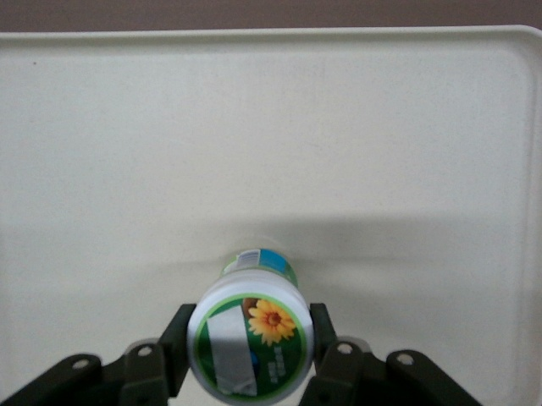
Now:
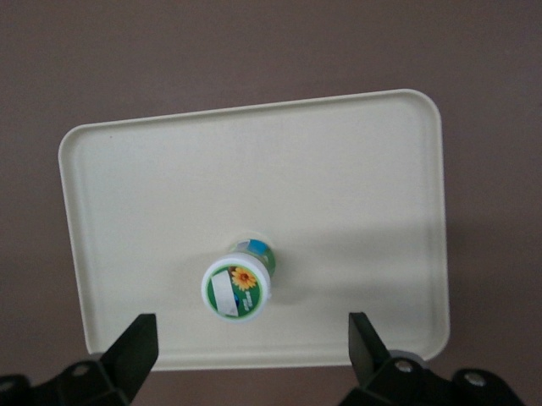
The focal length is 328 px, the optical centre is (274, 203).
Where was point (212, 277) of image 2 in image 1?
[210, 319]
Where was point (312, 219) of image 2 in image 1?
[357, 218]
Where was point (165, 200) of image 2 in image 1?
[124, 174]
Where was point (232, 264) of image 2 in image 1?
[250, 294]
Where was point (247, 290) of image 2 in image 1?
[278, 345]
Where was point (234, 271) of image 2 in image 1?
[253, 308]
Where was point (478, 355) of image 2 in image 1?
out of view
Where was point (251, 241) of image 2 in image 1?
[263, 251]
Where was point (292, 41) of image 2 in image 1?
out of view
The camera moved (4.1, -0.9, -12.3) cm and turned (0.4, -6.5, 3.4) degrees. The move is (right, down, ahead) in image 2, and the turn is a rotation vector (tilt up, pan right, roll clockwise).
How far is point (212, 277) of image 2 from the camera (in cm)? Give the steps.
In image 1: (210, 319)
Lens distortion: small
With the camera's turn undone = (210, 319) rotated by (-0.4, 6.5, -3.4) degrees = (255, 322)
Parallax in y = 322 - 277 = 45 px
Pixels from centre = 322 - 203 = 119 px
Depth = (focal length * move down - pixels from centre * move ahead) / parallax = (328 * (-0.9) - 119 * (-12.3)) / 45 = (-295.2 - (-1463.7)) / 45 = 1168.5 / 45 = 26.0 cm
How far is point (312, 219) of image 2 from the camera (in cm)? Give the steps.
In image 1: (357, 218)
Lens distortion: small
With the camera's turn undone = (357, 218) rotated by (-0.4, 6.5, -3.4) degrees = (399, 215)
Parallax in x = 399 - 312 = 87 px
Pixels from centre = 399 - 274 = 125 px
Depth = (focal length * move right - pixels from centre * move ahead) / parallax = (328 * 4.1 - 125 * (-12.3)) / 87 = (1344.8 - (-1537.5)) / 87 = 2882.3 / 87 = 33.1 cm
